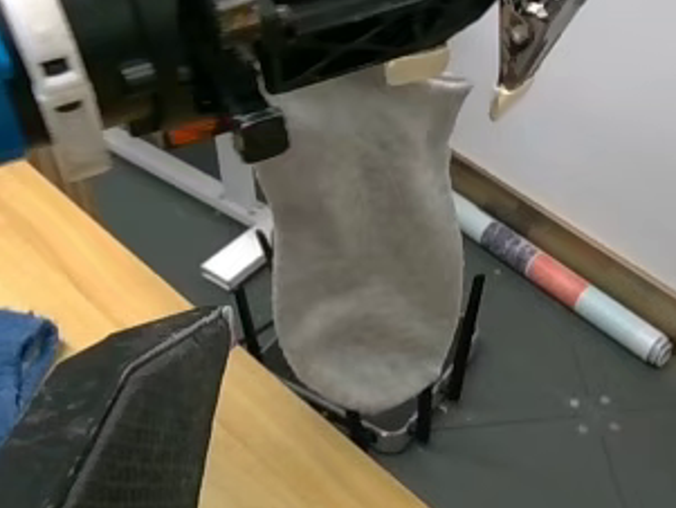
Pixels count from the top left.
i need the depth for the spot at (519,41)
(in cm)
Answer: 23.1 cm.
How far away does the spot at (7,16) sit from the point where this was shot? (in cm)
Answer: 18.2 cm.
What's the depth to the spot at (329,432)? (in cm)
Answer: 37.7 cm.
If I'm looking through this camera, how far away is the spot at (398,7)? (in cm)
Answer: 20.9 cm.
how far past the spot at (88,412) is the spot at (603,313), depth-wise
(in cm)
Answer: 120.1 cm.
Compute the depth of the spot at (144,122) in camera coordinates. (in cm)
Answer: 21.3 cm.
